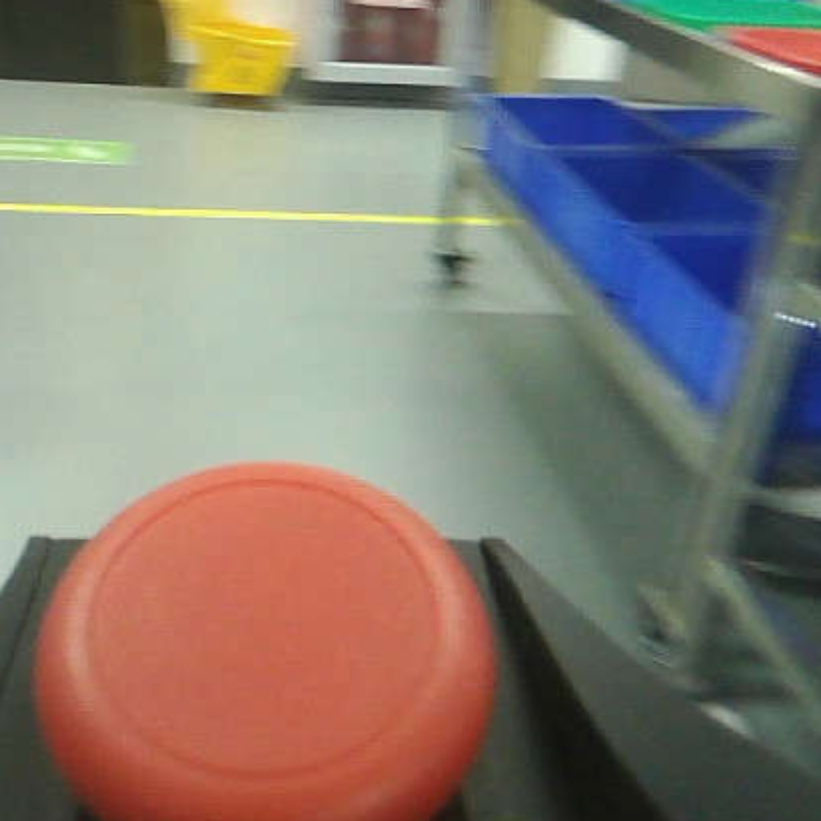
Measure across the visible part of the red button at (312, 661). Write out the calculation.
Real span ≈ 3.7 cm
Opposite edges: (36, 661), (492, 661)
Apparent span = 492 - 36 = 456 px
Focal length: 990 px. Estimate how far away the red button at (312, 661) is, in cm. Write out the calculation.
Depth = focal length * real span / apparent span = 990 * 3.7 / 456 = 8.0 cm
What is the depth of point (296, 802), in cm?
7.0
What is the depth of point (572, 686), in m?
0.083
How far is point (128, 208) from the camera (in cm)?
318.0
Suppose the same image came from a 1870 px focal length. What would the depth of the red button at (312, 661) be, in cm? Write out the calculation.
Depth = focal length * real span / apparent span = 1870 * 3.7 / 456 = 15.2 cm
